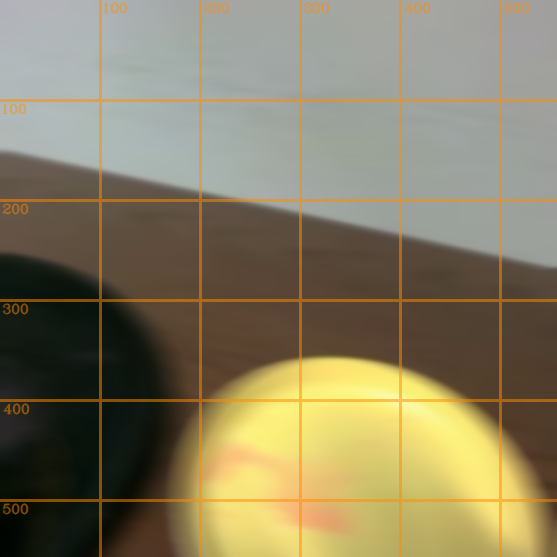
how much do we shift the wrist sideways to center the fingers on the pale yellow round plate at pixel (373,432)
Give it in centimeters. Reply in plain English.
The lateral offset of the pale yellow round plate at pixel (373,432) from the gripper fingertips is 5.1 centimetres right.
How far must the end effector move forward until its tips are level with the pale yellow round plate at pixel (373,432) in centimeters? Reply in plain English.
The fingertips would draw even with the pale yellow round plate at pixel (373,432) after a forward move of 17.5 centimetres.
